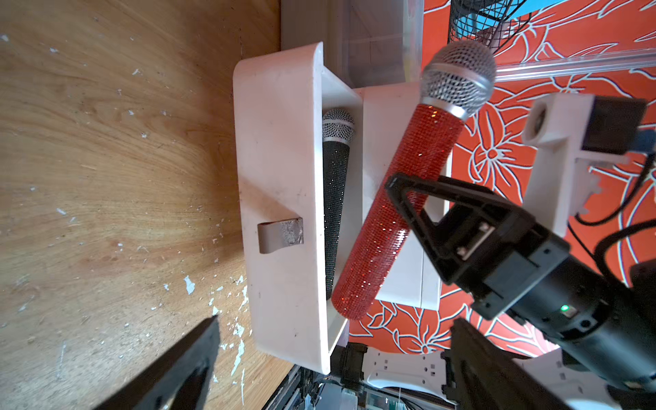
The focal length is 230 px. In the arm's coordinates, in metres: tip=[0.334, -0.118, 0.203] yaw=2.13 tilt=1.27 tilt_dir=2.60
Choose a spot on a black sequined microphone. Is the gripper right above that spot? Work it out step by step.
Black sequined microphone: pixel (338, 128)
Where the gripper would land: (73, 276)
Offset right in the image: about 0.194 m
Offset up in the image: about 0.130 m
Image right, in the arm's axes = (cos(yaw), sin(yaw)) = (cos(2.13), sin(2.13)) = (-0.531, 0.848)
Image up, in the arm's axes = (-sin(yaw), cos(yaw)) = (-0.848, -0.531)
Move = offset right * image right + offset up * image up = 0.194 * (-0.531, 0.848) + 0.130 * (-0.848, -0.531) = (-0.213, 0.095) m
New position = tip + move = (0.334, -0.118) + (-0.213, 0.095) = (0.121, -0.023) m
Distance to move = sqrt((-0.213)^2 + 0.095^2) = 0.233 m
Lined up (within 0.02 m)? 0.233 >= 0.02, so no
